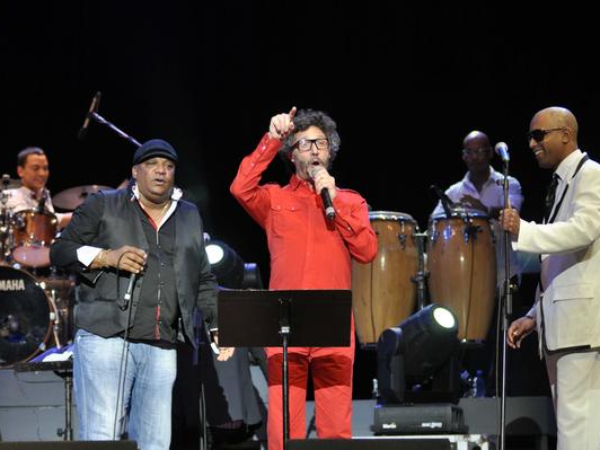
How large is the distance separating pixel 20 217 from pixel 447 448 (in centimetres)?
984

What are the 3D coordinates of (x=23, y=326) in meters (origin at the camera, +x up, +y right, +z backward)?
(-0.81, -2.22, -15.87)

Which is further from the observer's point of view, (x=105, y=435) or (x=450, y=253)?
(x=450, y=253)

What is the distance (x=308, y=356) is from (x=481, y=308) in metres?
5.40

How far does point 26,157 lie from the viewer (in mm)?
17700

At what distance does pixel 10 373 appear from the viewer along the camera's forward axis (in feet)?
44.0

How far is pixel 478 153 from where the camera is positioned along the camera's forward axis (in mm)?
15641

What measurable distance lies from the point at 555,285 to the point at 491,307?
188 inches

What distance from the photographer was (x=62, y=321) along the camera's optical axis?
16307 mm

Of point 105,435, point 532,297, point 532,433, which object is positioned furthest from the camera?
point 532,297

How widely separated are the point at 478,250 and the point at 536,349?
2.70ft

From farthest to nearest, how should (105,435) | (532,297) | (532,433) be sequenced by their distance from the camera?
(532,297) > (532,433) > (105,435)

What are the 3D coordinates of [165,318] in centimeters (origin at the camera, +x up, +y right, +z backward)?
(-44, -63, -932)

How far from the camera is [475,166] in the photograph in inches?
617

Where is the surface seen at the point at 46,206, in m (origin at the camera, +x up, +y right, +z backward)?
(0.16, -2.27, -17.75)

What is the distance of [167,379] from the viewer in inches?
368

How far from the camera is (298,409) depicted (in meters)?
9.05

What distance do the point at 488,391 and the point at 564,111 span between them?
15.8ft

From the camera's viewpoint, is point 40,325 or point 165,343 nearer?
point 165,343

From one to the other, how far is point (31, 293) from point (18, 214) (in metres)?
1.32

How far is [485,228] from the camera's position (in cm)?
1445

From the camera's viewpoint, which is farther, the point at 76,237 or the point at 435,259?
the point at 435,259

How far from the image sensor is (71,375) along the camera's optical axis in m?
11.3
